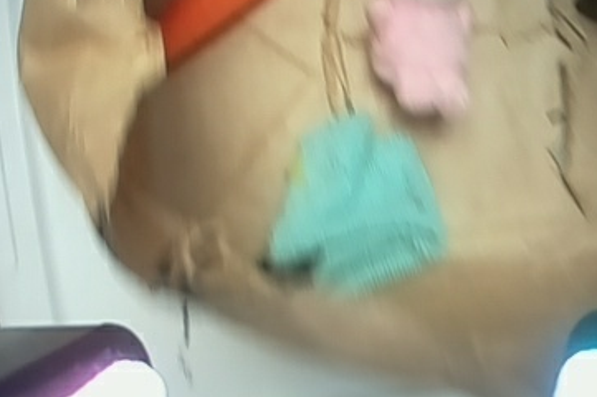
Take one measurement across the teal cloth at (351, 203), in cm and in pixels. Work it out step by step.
Actual span: about 7.3 cm
Opposite edges: (290, 182), (443, 235)
Span in pixels = sqrt((443 - 290)^2 + (235 - 182)^2) = 162 px
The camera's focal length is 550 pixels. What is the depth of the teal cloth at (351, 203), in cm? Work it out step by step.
Depth = focal length * actual span / span in pixels = 550 * 7.3 / 162 = 24.8 cm
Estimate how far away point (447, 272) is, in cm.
23.9
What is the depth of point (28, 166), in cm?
24.1
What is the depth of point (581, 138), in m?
0.252
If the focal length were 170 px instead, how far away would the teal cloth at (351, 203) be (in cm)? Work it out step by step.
Depth = focal length * actual span / span in pixels = 170 * 7.3 / 162 = 7.7 cm
